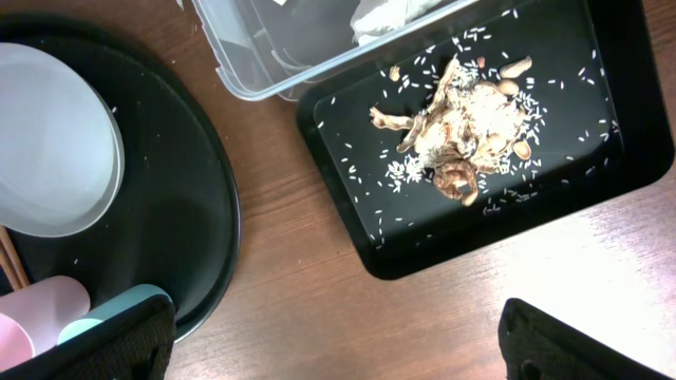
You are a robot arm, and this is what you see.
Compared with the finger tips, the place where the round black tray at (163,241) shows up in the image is higher.
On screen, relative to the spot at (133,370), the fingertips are higher.
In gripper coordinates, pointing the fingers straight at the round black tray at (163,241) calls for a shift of 186 mm to the left and 131 mm down.
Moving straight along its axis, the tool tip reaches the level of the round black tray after 238 mm.
